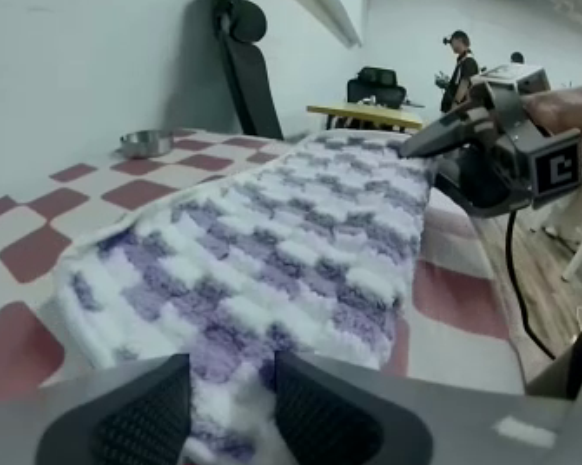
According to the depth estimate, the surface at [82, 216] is twenty-three centimetres from the camera.
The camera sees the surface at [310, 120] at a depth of one hundred ninety-seven centimetres.
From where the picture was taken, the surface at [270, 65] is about one hundred ten centimetres away.
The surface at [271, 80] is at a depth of one hundred seventeen centimetres.
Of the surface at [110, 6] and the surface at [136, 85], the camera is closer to the surface at [110, 6].
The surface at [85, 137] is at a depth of thirty-eight centimetres.
